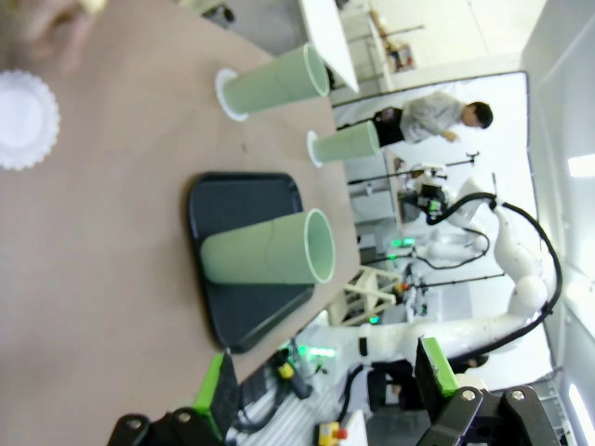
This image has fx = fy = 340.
Measured from the camera's view, what's the offset of the black tray at pixel (226, 202) from the cup at pixel (290, 248) in left/right, up/down and forward/back? (in metres) -> left 0.100; up 0.062; forward 0.141
Quick one: is the white coaster at pixel (30, 115) closer to the lens than the cup, or farther? -> closer
Is the cup narrow enough for the robot's fingers, which open to 0.1 meters? Reply YES or NO. -> YES.
To reach the white coaster at pixel (30, 115), does the black tray at pixel (226, 202) need to go left or right, judging by the image? -> left
In the image, to move the cup to the white coaster at pixel (30, 115), is the direction down or up? -> up
